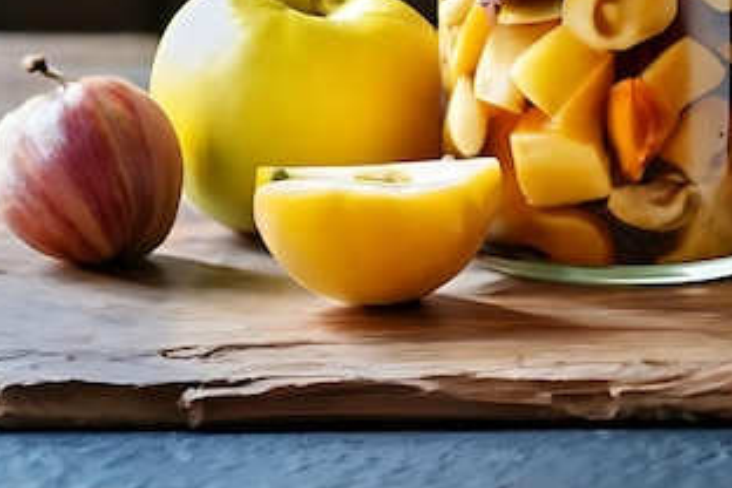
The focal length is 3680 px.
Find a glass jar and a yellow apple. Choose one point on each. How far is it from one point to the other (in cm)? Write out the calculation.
Glass jar: at (620, 5), depth ≈ 90.9 cm
Yellow apple: at (294, 80), depth ≈ 95.6 cm
Offset across the image ≈ 8.8 cm
Depth offset = 95.6 - 90.9 = 4.7 cm
Straight-line distance = sqrt(offset across the image^2 + depth offset^2) = sqrt(8.8^2 + 4.7^2) = 10.0 cm
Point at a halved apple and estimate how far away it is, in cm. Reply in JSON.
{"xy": [376, 224], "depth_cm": 89.3}
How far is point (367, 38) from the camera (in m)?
0.969
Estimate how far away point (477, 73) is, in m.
0.934
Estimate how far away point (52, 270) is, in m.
0.946
